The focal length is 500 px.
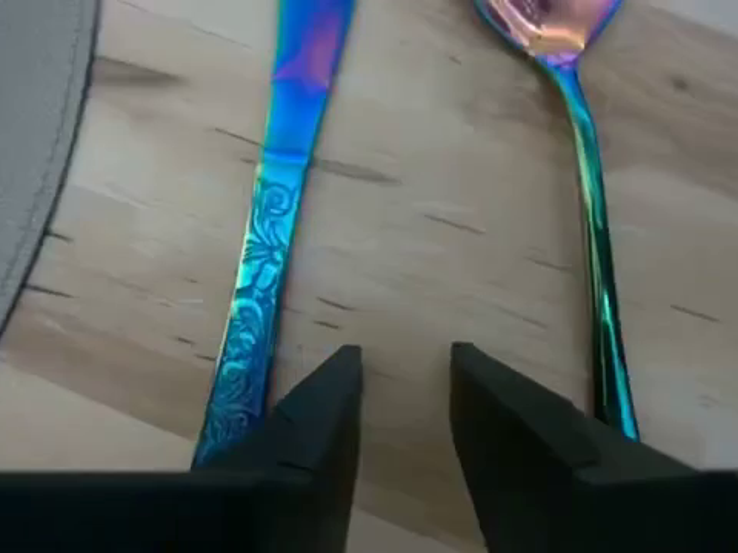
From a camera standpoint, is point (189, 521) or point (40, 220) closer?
point (189, 521)

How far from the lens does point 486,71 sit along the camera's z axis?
118 mm

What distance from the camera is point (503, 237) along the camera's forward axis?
114 millimetres

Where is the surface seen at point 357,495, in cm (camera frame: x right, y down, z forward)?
(-0.3, 4.8, 10.9)

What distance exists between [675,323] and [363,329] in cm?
7.0

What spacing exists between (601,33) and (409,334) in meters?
0.08

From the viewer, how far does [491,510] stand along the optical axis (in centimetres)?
8.1

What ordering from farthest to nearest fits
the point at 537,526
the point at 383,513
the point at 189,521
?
the point at 383,513, the point at 537,526, the point at 189,521

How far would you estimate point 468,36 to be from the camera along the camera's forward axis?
4.68 inches

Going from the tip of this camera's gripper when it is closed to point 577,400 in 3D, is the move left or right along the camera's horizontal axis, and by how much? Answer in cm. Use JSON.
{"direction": "right", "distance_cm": 3.9}

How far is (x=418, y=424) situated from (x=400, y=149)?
2.47 inches

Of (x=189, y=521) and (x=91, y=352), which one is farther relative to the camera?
(x=91, y=352)

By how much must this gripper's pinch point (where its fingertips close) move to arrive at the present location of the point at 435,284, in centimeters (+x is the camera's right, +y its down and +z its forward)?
(0.8, -1.7, 0.4)

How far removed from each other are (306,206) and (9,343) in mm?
76

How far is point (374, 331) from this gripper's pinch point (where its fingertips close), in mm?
10

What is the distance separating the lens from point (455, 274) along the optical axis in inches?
4.47

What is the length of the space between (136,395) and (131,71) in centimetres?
7.8

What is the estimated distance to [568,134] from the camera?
0.382 feet

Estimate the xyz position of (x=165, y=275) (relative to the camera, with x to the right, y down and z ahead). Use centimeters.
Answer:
(-4.7, 0.0, 11.4)

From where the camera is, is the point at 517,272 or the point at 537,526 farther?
the point at 517,272

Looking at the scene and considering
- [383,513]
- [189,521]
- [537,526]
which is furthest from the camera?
[383,513]

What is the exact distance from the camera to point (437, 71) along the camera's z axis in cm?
11.8

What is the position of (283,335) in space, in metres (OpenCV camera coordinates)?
(-0.019, 0.013, 0.112)

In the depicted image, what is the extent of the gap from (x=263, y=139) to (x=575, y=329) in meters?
0.08

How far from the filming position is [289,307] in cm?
11.3

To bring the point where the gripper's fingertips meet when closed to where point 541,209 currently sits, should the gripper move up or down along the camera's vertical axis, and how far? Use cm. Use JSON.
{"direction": "up", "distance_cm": 3.5}

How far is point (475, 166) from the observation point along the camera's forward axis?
0.12 metres
